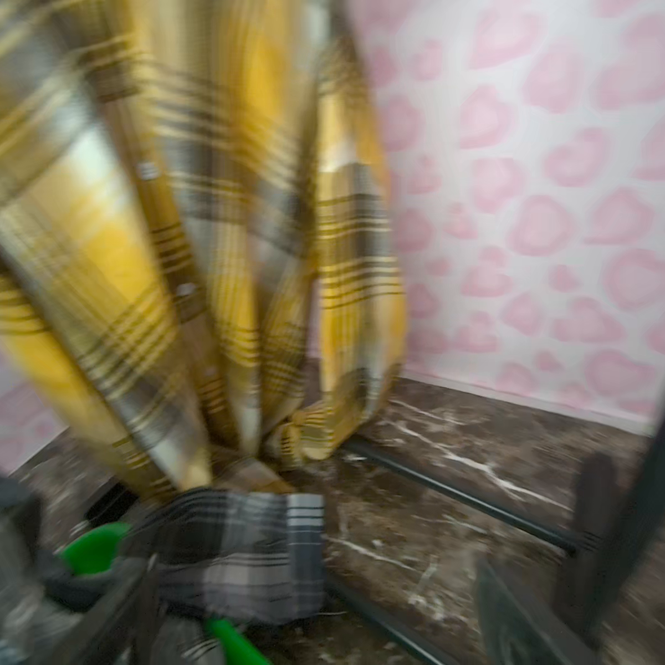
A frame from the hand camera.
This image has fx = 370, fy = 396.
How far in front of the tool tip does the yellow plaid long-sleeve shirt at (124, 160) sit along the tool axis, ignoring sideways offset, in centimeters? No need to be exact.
Close to 24 centimeters.
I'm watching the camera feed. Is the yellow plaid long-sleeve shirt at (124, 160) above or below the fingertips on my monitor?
The yellow plaid long-sleeve shirt at (124, 160) appears above the fingertips in the photo.
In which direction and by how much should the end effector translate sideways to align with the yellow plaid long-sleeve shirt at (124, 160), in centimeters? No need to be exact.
Best guess: 14 centimeters to the left.
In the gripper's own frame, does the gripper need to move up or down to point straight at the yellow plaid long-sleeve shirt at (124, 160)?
It's up.
